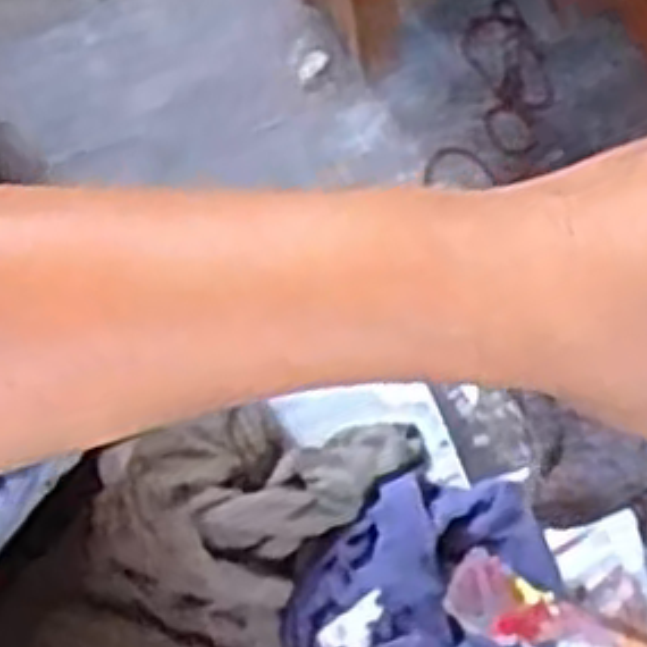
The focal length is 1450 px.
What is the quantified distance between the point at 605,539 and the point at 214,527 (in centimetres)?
23.1

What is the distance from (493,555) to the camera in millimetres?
817

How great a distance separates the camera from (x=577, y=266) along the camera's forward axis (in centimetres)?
33.7

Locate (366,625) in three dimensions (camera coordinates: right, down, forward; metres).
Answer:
(0.025, 0.168, 0.823)

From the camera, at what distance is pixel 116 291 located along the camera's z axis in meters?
0.354

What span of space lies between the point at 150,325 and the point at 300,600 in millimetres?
511

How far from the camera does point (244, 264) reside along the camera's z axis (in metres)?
0.352

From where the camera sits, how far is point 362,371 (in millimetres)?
350

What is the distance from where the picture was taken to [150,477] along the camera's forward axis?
0.845m

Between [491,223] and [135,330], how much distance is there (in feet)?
0.293

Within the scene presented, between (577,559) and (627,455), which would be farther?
(577,559)

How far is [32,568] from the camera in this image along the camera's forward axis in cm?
88.0

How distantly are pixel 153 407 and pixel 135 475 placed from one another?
0.506 meters

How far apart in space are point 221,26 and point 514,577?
1.312ft

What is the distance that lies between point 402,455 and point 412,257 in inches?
20.15

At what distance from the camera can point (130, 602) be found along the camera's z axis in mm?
855

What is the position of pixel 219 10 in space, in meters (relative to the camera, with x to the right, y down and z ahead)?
(-0.069, -0.206, 0.945)

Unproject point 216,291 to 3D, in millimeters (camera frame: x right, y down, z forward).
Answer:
(-26, -8, 351)

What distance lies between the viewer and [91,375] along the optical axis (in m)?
0.354
